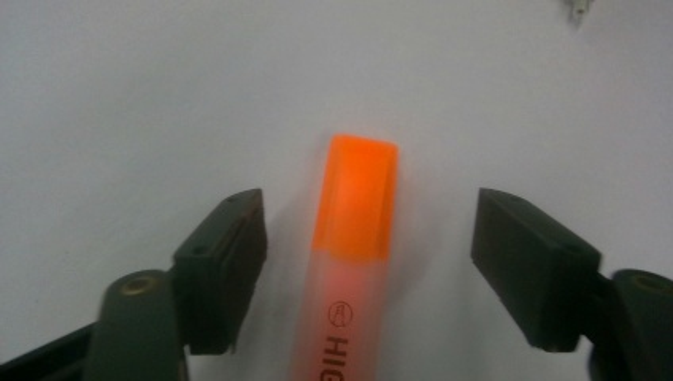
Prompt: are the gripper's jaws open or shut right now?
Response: the jaws are open, with a gap between them.

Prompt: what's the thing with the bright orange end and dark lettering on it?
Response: it looks like an orange highlighter.

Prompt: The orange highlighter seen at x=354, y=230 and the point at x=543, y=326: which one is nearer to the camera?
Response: point at x=543, y=326

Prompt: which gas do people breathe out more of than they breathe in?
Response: carbon dioxide

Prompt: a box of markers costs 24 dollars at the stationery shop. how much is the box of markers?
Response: 24 dollars

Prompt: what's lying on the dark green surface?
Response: the surface is actually whitish grey, not green, and an orange highlighter is on it

